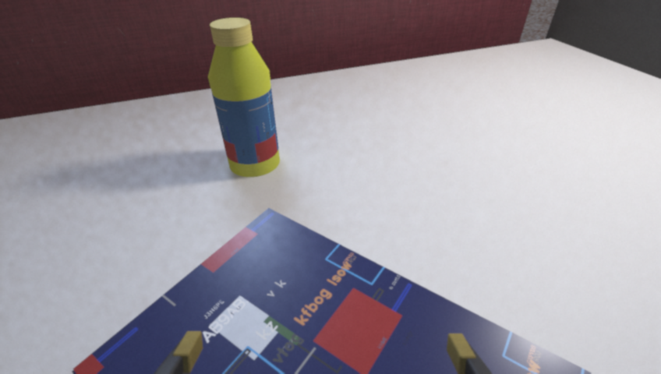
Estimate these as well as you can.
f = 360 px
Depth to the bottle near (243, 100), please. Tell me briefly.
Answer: Roughly 29.0 cm.
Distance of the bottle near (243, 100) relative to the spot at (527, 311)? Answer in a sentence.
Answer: That's roughly 25.2 cm.
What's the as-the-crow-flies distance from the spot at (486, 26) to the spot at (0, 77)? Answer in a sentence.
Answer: They're about 78.0 cm apart.
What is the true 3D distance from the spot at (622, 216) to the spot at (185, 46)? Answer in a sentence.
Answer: I'd say 56.1 cm.
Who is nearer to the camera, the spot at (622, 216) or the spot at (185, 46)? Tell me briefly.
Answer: the spot at (622, 216)
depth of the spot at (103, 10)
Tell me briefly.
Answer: 47.4 cm from the camera.
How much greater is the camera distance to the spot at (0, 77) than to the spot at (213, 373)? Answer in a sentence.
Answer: I'd say 30.8 cm.
